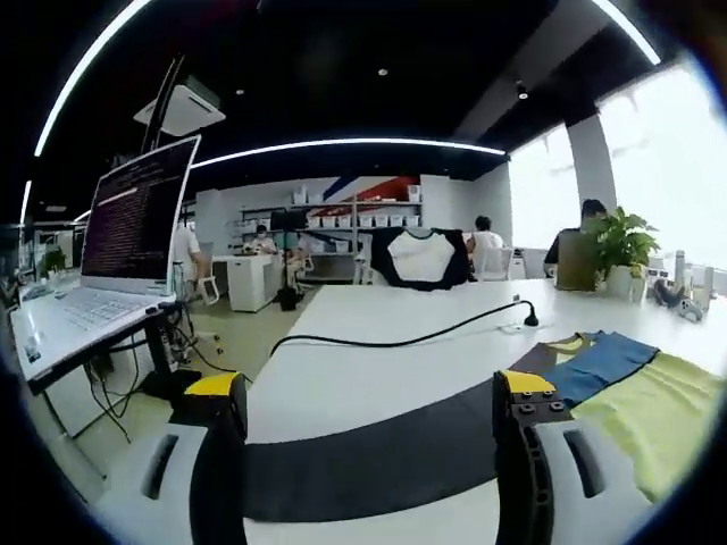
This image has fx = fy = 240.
**Question:** How far away does point (526, 161) sit from the point where this was shot?
A) 10.3ft
B) 6.9ft
**Answer:** A) 10.3ft

**Question:** Tell me the distance from the viewpoint to point (514, 178).
A) 1.3ft
B) 5.6ft
C) 11.8ft
D) 2.7ft
**Answer:** C) 11.8ft

**Question:** distance camera point (202, 214)
A) 75.4ft
B) 16.3ft
C) 35.1ft
**Answer:** B) 16.3ft

